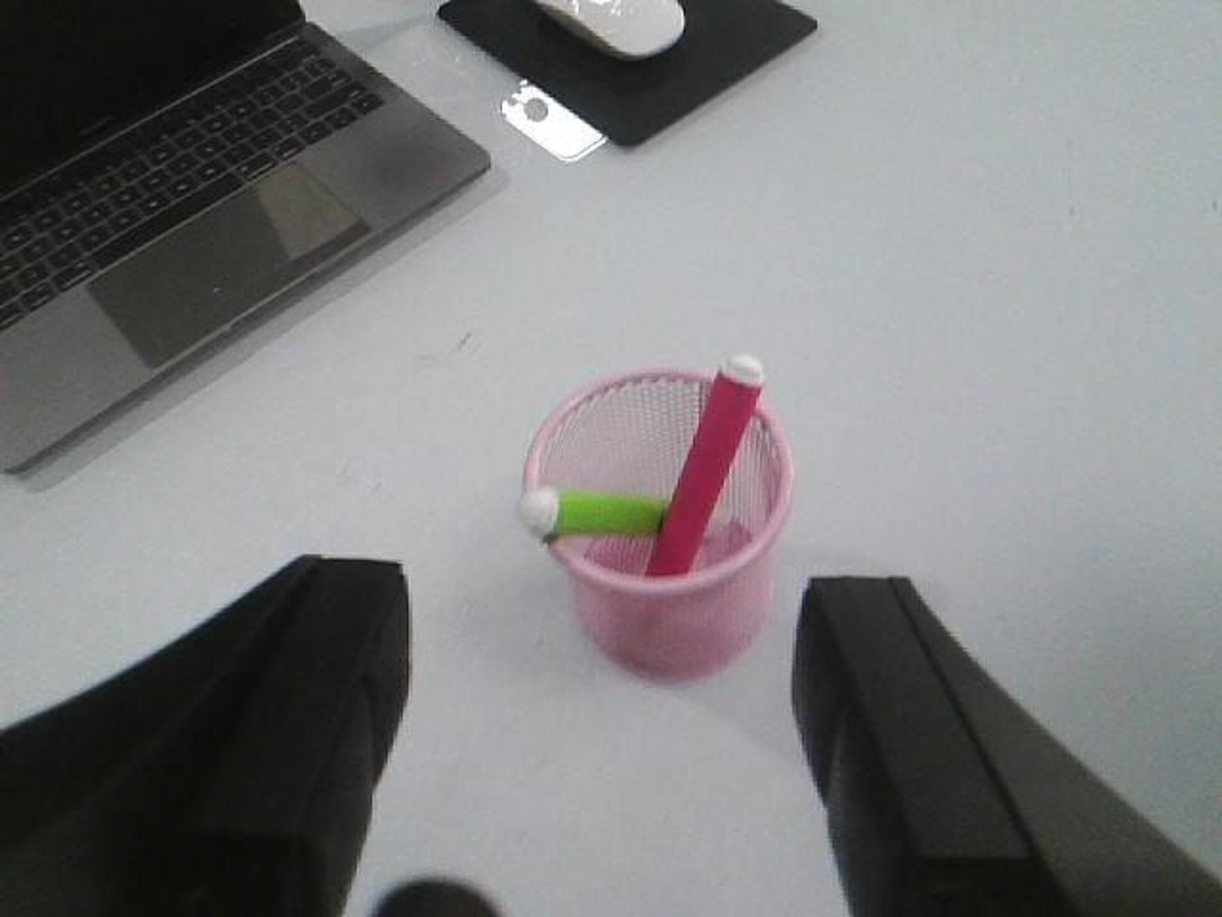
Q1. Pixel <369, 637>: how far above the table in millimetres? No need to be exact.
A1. Its height is 276 millimeters.

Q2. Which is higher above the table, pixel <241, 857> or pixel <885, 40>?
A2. Pixel <241, 857> is higher.

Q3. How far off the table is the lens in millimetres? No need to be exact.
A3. The camera is at 367 millimeters.

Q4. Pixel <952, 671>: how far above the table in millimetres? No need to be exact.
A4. Its height is 272 millimeters.

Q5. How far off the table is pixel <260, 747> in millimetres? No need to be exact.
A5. Its height is 287 millimeters.

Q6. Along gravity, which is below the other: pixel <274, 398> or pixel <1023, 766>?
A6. Pixel <274, 398> is lower.

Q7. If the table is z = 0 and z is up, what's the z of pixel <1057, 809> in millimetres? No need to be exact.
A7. It's 284 millimeters up.

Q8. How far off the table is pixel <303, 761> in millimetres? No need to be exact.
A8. It's 287 millimeters up.

